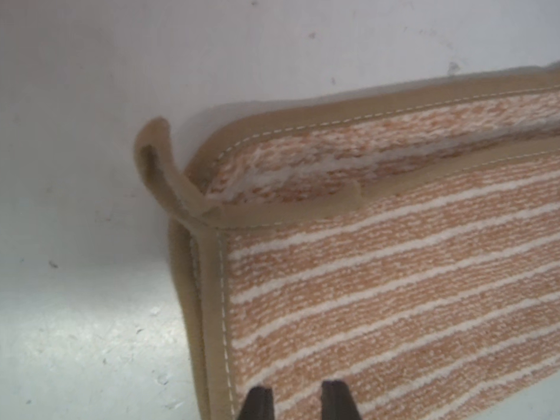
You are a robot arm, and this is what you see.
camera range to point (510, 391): 0.20 metres
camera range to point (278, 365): 0.14 metres
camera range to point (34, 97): 0.10 metres
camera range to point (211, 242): 0.12 metres
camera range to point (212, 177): 0.12 metres
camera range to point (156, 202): 0.11 metres
